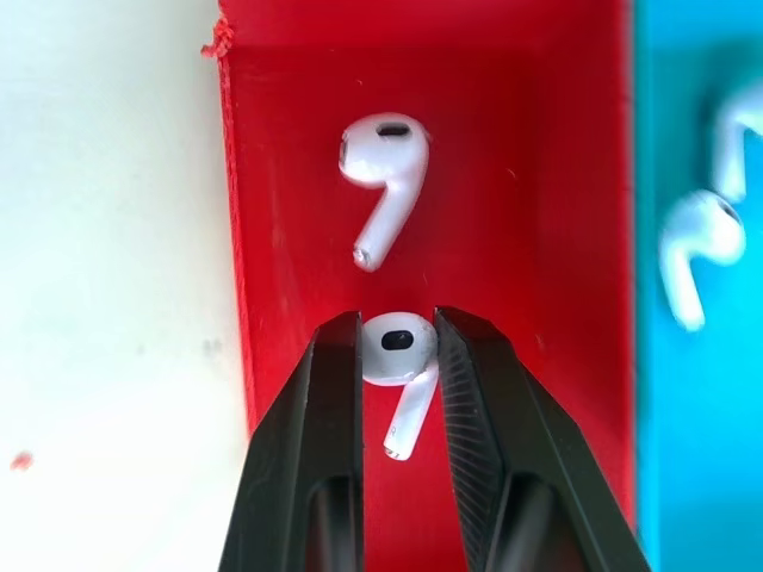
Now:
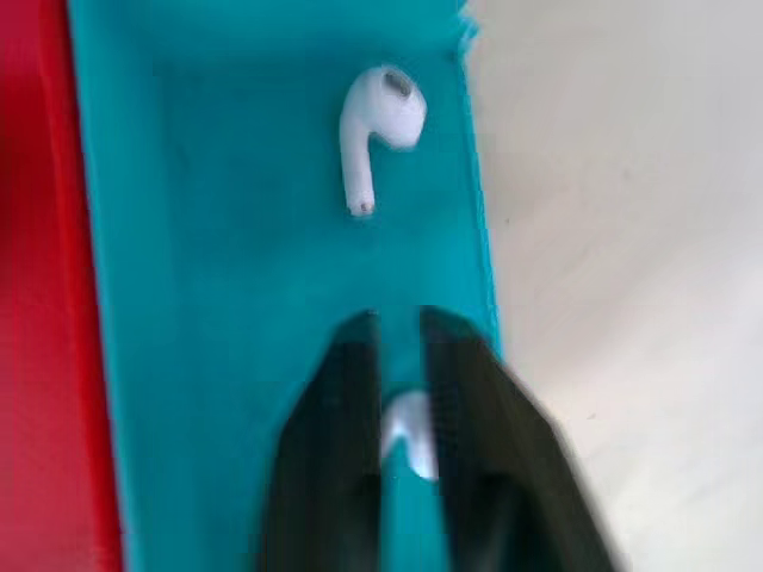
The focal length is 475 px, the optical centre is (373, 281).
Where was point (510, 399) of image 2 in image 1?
on the gripper
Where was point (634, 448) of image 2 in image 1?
out of view
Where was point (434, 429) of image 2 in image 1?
on the gripper
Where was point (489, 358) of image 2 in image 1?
on the gripper
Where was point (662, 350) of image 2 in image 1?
out of view
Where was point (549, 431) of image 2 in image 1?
on the gripper
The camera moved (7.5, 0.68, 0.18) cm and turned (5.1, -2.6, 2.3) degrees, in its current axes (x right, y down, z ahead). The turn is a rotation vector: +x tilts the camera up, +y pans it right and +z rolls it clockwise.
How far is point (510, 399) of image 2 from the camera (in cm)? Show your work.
In image 1: it moves with the camera, so can't triangulate
Depth by eye ≈ 6.9 cm
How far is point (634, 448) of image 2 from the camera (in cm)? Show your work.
In image 1: out of view, so can't triangulate
Depth by eye ≈ 14.9 cm
